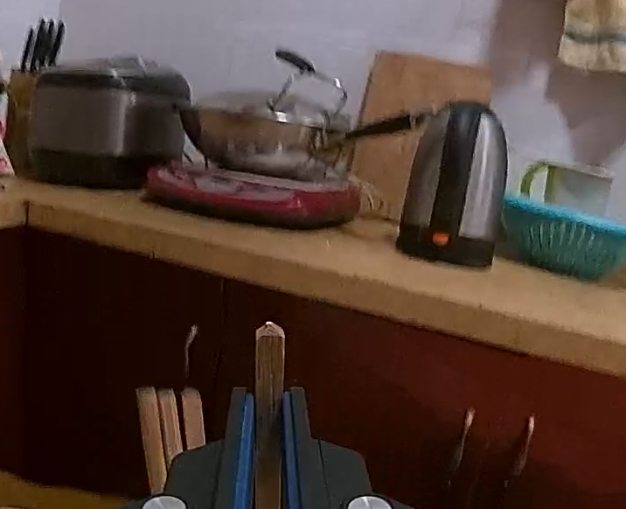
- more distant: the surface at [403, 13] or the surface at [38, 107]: The surface at [403, 13]
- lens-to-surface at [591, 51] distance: 91.7 cm
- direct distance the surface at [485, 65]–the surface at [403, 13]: 21.2 cm
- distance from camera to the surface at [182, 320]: 69.6 cm
